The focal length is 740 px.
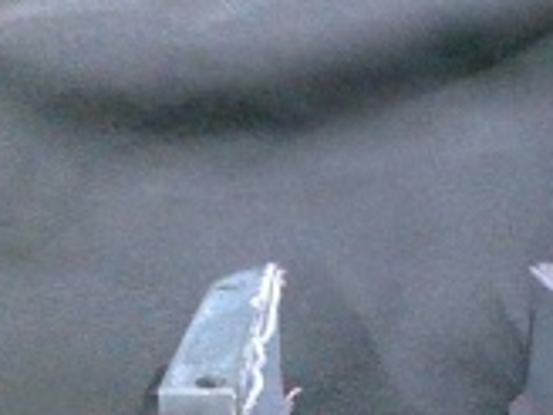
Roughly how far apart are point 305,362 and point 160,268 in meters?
0.039

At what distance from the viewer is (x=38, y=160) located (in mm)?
170

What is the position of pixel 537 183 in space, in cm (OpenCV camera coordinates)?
(6.1, -0.6, 16.8)

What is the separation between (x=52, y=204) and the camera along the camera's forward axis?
0.551 feet

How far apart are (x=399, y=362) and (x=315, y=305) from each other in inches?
0.87

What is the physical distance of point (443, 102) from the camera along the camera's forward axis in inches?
7.01

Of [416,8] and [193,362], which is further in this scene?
[416,8]

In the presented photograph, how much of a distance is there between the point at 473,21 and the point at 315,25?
0.038 metres

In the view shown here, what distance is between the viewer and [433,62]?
177mm

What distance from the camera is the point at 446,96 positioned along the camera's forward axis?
179 millimetres

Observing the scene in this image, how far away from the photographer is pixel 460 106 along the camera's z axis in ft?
0.583

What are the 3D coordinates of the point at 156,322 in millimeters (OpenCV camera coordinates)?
(-25, 24, 154)

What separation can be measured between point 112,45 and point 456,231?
87 millimetres

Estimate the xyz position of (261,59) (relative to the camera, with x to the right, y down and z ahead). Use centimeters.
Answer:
(-0.3, -3.3, 17.1)

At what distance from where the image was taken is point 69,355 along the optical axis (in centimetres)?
14.7

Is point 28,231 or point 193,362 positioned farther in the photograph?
point 28,231

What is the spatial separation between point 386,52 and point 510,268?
0.058 meters

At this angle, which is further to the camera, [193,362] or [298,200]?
[298,200]

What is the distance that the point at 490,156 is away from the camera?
17.1 cm

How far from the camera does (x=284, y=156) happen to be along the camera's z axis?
0.570 ft

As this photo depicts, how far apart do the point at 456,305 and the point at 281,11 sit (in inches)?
3.08
